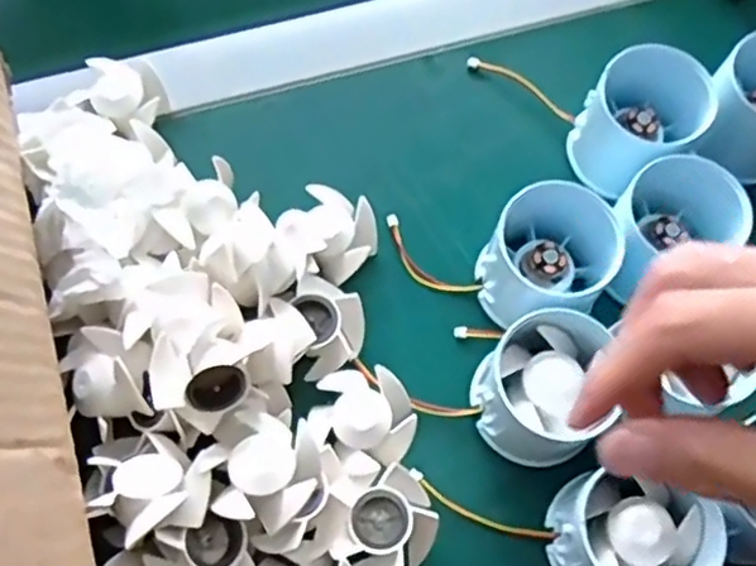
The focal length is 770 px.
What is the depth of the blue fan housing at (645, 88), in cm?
36.4
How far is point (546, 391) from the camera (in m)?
0.294
